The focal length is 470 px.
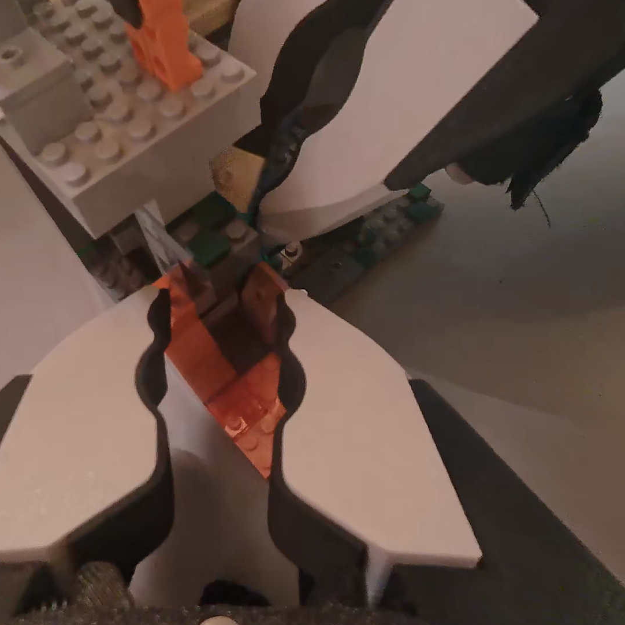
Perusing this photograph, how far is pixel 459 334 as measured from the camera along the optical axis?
182 millimetres

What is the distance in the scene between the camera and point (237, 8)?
0.134 m

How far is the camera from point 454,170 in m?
0.132

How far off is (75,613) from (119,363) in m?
0.050

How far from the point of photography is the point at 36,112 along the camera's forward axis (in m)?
0.082

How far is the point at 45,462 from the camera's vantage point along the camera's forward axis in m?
0.066

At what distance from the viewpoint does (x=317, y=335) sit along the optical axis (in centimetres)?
10.8

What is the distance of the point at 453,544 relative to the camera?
0.067 meters

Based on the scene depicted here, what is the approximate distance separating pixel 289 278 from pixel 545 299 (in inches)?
3.72

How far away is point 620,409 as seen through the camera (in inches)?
6.77

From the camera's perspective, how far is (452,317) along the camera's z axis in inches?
7.32

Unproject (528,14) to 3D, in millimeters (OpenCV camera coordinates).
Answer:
(37, -53, 95)

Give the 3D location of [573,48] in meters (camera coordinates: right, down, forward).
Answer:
(0.043, -0.046, 0.093)

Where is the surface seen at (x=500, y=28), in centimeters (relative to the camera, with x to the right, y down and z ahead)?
(3.3, -5.3, 9.8)
